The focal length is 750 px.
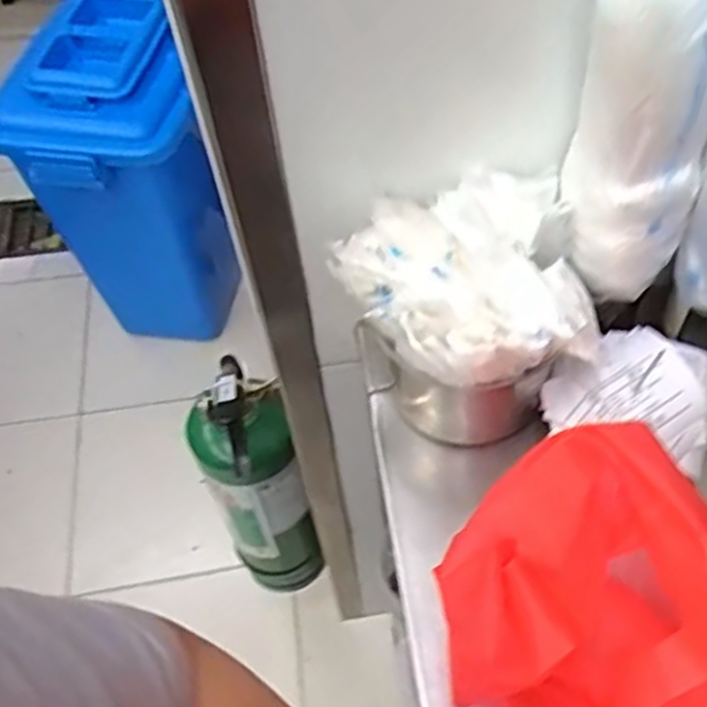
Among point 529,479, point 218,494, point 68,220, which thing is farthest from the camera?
point 68,220

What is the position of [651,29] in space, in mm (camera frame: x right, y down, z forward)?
(167, -178, 410)

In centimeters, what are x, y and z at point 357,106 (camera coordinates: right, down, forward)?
(0.9, -17.4, 56.1)

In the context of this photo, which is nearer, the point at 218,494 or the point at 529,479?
the point at 529,479

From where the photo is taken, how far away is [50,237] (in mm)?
1955

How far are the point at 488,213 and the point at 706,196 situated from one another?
158 millimetres

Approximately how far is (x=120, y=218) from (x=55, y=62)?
10.23 inches

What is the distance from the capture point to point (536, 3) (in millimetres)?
513

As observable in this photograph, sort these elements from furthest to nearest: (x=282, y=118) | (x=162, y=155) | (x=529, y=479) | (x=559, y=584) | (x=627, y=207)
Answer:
(x=162, y=155)
(x=282, y=118)
(x=627, y=207)
(x=529, y=479)
(x=559, y=584)

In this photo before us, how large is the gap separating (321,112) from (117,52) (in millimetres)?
963

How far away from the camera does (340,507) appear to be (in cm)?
101.5

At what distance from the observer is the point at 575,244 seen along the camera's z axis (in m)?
0.550

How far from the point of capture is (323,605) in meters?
1.377

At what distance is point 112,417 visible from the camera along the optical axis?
1.655 meters

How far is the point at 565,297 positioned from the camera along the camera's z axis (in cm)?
51.6

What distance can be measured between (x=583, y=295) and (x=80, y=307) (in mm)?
1563

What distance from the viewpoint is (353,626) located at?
1361mm

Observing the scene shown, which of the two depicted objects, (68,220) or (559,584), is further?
(68,220)

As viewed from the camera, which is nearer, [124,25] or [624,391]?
[624,391]

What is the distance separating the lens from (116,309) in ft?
5.593

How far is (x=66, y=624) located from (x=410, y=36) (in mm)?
412

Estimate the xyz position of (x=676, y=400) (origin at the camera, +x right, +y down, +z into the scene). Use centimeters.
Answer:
(25.9, 3.8, 56.5)

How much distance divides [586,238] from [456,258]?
0.100 meters
